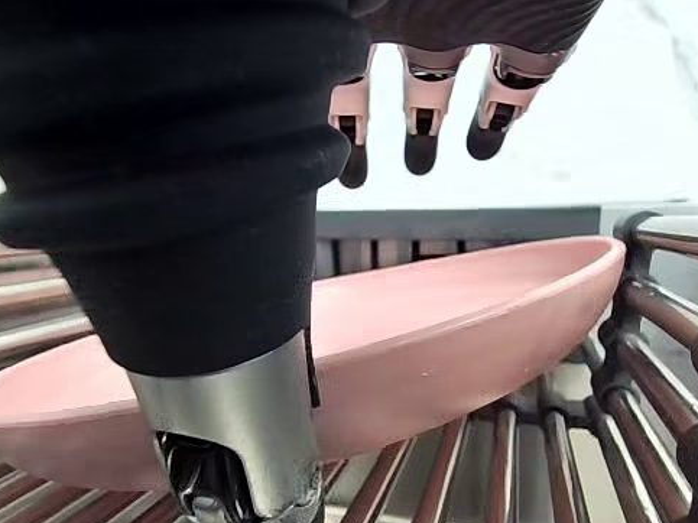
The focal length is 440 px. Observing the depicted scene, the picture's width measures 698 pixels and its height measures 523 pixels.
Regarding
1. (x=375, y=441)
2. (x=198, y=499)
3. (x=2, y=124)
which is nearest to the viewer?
(x=2, y=124)

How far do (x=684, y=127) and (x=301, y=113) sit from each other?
14.80 inches

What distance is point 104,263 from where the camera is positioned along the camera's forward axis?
51 millimetres

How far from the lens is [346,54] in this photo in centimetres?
5.5

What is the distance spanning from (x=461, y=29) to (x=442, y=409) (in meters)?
0.080

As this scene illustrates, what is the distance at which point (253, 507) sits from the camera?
6.6cm

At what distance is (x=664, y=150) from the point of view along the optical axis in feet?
1.048

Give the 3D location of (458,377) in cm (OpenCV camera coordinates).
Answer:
(2.2, 2.4, 8.7)

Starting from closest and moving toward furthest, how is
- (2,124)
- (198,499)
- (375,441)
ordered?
1. (2,124)
2. (198,499)
3. (375,441)

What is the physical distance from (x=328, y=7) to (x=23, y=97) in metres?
0.032

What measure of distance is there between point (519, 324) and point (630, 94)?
33.1 cm

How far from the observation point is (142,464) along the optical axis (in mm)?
87

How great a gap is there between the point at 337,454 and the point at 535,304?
1.99 inches

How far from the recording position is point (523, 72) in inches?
4.52

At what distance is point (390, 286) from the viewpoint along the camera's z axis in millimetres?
263

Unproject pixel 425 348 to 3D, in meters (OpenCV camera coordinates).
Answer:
(0.015, 0.017, 0.082)

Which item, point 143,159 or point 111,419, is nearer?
point 143,159

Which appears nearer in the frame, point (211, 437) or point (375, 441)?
point (211, 437)

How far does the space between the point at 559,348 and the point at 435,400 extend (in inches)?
1.41

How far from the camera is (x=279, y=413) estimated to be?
0.212 feet

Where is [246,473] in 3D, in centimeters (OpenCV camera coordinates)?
(-1.5, 3.1, 6.4)

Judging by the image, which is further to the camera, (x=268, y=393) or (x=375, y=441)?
(x=375, y=441)

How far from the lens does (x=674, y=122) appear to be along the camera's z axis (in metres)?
0.316
